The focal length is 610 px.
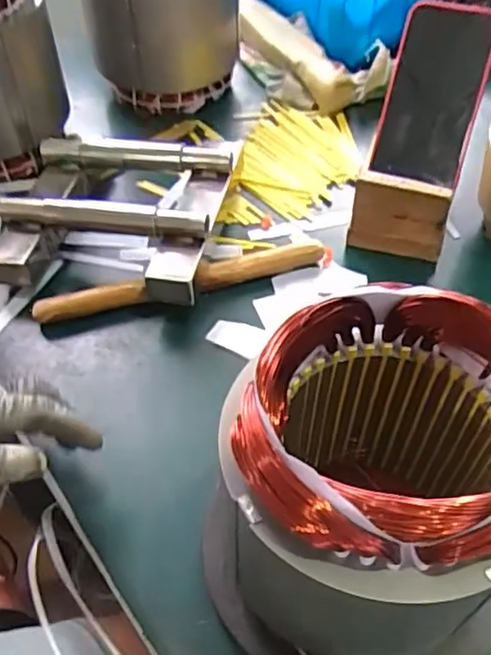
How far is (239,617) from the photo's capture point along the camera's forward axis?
343mm

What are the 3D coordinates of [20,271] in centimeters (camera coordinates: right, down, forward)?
(-18.3, -3.9, 51.7)

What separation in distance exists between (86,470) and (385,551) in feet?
0.866

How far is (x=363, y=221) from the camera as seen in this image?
0.572 meters

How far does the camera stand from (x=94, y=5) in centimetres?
65.5

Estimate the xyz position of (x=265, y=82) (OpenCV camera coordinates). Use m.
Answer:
(0.021, -0.257, 0.757)

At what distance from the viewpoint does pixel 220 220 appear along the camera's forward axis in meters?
0.610

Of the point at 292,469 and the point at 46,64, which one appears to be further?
the point at 46,64

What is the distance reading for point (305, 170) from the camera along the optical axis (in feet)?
2.158

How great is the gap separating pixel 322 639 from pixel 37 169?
20.08 inches

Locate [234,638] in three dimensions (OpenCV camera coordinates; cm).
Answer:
(-0.7, 18.8, 33.8)

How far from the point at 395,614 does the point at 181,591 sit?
135 mm

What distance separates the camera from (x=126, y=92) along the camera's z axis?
0.693 metres

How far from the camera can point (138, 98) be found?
69.5 cm

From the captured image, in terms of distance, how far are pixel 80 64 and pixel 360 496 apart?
617 mm

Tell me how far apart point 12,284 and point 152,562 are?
0.884 ft

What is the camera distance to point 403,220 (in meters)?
0.556

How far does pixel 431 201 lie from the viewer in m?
0.536

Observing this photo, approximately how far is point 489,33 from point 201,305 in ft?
1.165
